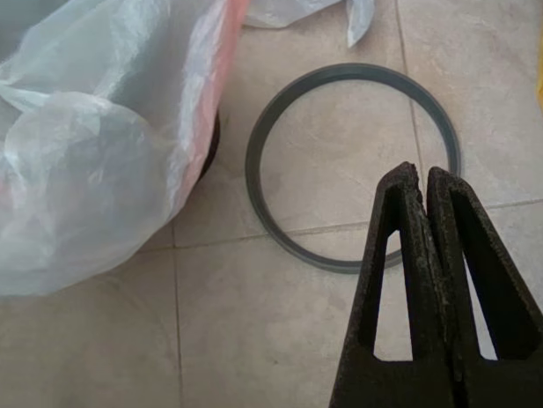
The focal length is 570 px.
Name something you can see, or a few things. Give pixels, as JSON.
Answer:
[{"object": "grey hoop", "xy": [350, 166]}]

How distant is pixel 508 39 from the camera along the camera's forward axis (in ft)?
2.19

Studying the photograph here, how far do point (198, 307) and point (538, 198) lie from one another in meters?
0.42

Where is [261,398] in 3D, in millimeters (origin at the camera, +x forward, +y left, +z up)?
(646, 9, -220)

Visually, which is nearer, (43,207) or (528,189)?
(43,207)

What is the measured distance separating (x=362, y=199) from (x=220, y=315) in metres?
0.21

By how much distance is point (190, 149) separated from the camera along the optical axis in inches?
19.91

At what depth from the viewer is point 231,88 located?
73.3 centimetres

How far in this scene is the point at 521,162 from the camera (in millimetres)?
636

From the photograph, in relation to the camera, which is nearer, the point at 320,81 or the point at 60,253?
the point at 60,253

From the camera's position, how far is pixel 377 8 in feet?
2.34

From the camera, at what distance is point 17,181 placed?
0.45 m

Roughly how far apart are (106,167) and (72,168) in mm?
24

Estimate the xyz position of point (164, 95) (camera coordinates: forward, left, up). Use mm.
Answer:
(492, 86, 89)

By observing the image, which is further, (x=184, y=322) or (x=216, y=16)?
(x=184, y=322)

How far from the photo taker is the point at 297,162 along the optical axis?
0.70m

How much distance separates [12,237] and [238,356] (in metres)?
0.31

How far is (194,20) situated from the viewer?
489mm
